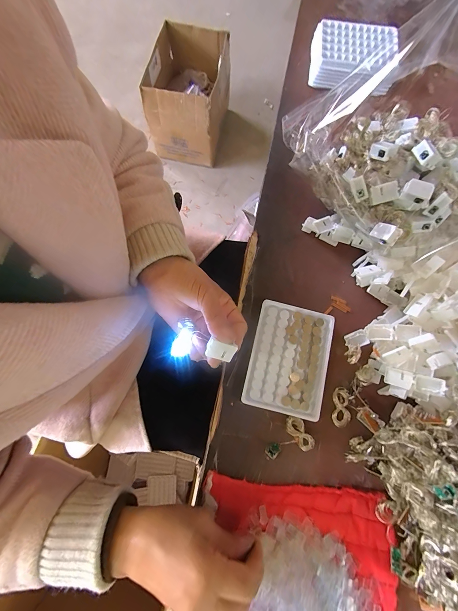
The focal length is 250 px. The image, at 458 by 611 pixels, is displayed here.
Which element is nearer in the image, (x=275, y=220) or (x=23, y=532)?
(x=23, y=532)

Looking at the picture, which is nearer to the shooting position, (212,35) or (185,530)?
(185,530)

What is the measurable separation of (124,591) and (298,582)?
696mm

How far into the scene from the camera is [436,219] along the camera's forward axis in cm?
29.3

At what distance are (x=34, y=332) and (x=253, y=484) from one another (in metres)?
0.272

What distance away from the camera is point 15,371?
0.569 feet

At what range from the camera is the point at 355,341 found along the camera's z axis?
32.1 cm

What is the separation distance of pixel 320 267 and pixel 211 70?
1.229 metres

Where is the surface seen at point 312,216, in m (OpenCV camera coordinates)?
(0.119, -0.127, 0.363)

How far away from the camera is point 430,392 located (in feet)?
0.910

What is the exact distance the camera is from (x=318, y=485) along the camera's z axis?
0.292 meters

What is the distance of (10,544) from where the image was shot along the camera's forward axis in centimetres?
22.2

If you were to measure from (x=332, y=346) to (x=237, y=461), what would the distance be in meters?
0.184

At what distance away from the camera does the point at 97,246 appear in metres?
0.231

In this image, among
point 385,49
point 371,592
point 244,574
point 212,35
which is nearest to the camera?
point 244,574

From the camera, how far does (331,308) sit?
344mm

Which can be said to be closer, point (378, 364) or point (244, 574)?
point (244, 574)

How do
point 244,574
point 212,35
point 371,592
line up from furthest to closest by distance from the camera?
point 212,35, point 371,592, point 244,574

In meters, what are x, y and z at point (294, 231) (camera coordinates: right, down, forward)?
(0.096, -0.107, 0.369)

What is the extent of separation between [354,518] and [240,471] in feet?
0.445

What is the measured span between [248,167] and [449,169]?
1.130 metres

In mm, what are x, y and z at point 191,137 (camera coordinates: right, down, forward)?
(-156, -696, 1053)

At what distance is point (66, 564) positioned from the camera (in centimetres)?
21.9
